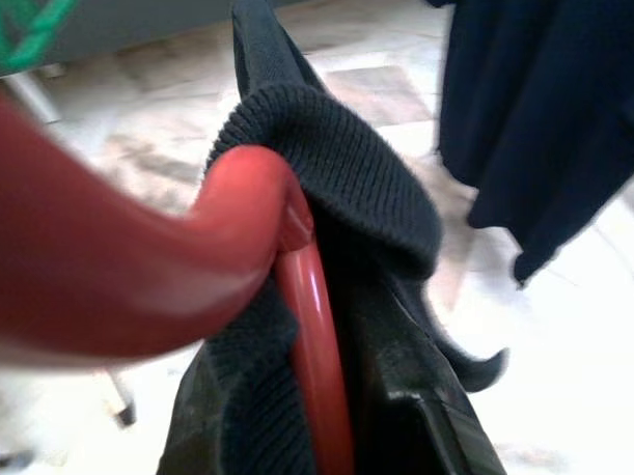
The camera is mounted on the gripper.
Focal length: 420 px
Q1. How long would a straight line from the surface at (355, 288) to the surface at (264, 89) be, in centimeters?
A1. They're about 3.7 centimeters apart.

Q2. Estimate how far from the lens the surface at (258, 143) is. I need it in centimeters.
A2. Estimated at 6.7 centimeters.

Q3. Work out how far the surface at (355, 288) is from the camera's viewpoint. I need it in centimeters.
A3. The camera is 7.3 centimeters from the surface at (355, 288).

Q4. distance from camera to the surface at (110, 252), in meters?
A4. Around 0.048 meters.

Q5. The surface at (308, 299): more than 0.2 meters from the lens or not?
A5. nope

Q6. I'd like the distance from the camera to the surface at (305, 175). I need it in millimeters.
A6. Around 69 millimeters.

